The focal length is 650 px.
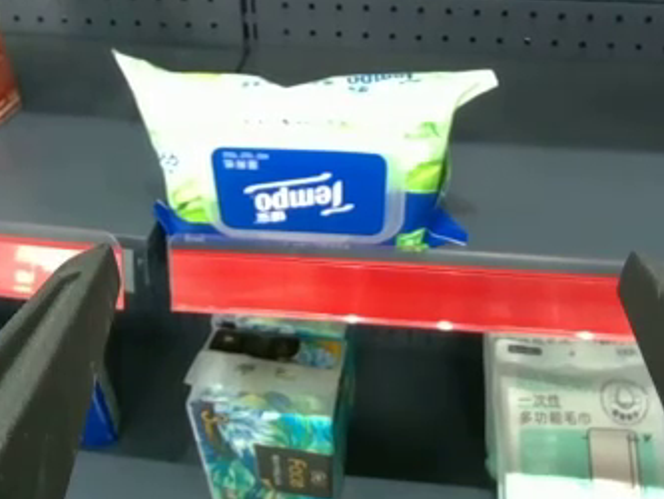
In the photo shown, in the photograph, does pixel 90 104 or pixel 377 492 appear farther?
pixel 377 492

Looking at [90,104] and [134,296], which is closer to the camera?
[134,296]

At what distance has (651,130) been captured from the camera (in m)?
0.52

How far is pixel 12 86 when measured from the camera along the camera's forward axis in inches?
20.56

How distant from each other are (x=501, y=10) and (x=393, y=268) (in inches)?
12.57

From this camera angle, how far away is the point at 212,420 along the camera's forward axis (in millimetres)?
580

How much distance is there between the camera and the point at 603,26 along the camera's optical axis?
1.963ft

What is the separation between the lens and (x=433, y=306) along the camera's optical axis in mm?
398

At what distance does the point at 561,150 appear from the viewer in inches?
19.74

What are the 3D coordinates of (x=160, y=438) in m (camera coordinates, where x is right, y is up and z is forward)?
(-0.201, -0.222, 0.757)

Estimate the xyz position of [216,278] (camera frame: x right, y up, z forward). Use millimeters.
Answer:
(-71, -19, 404)

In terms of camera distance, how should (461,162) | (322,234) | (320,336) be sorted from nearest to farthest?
1. (322,234)
2. (461,162)
3. (320,336)

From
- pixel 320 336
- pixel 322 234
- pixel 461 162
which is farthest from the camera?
pixel 320 336

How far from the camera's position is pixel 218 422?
58.1cm

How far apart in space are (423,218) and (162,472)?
0.49 m

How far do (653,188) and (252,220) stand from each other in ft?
0.92

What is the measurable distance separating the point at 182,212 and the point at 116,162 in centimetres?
11.1

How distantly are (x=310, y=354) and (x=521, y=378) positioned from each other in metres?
0.24

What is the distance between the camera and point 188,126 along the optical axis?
357 mm

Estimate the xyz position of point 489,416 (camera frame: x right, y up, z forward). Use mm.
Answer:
(173, -184, 716)

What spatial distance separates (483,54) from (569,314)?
12.29 inches

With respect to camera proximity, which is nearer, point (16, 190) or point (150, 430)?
point (16, 190)

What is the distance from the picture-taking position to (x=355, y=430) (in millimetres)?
775
